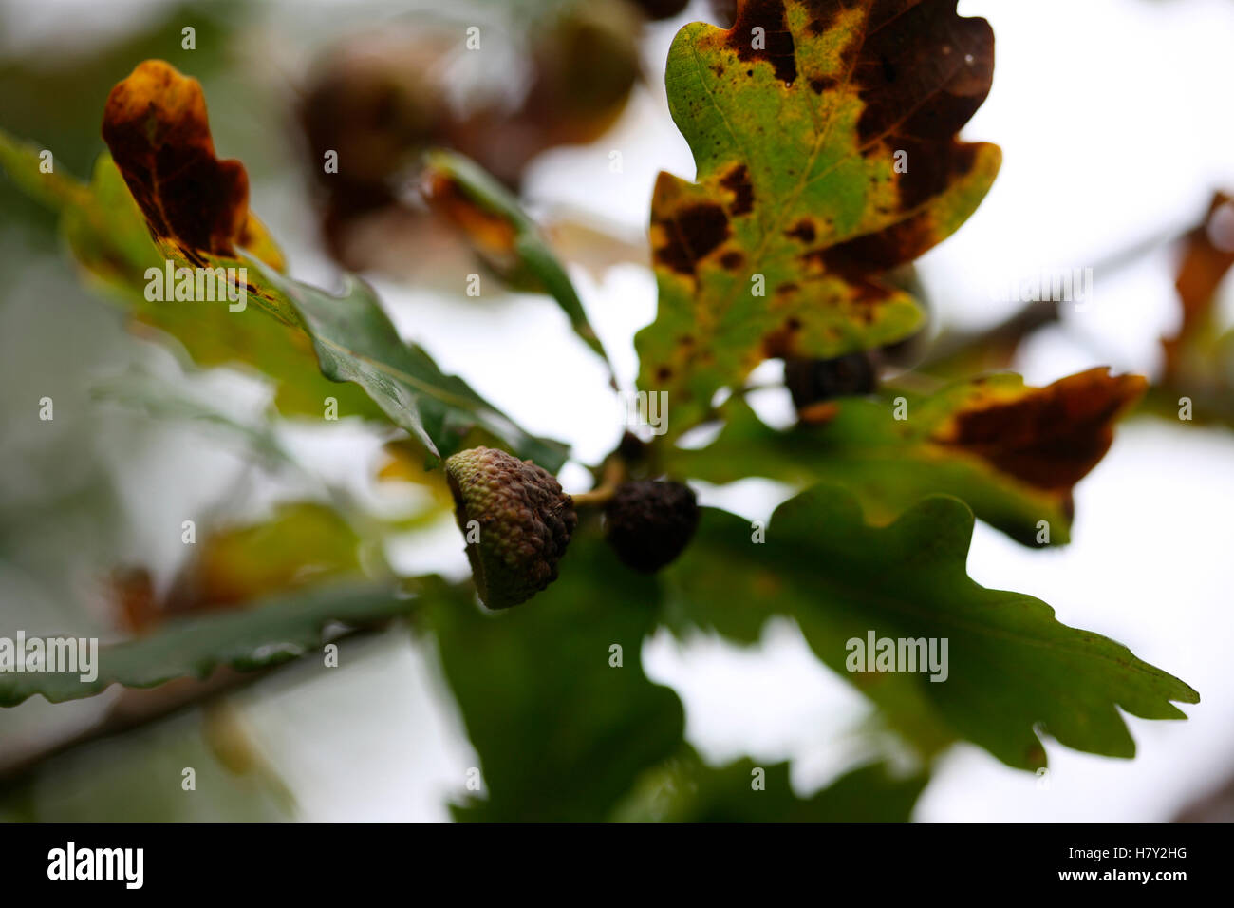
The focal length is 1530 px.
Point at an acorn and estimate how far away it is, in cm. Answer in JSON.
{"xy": [509, 522], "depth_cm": 15.0}
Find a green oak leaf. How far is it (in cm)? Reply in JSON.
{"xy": [917, 604], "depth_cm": 17.6}
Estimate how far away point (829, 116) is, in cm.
16.7
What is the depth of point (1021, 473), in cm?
18.8
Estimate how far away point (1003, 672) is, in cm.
17.4
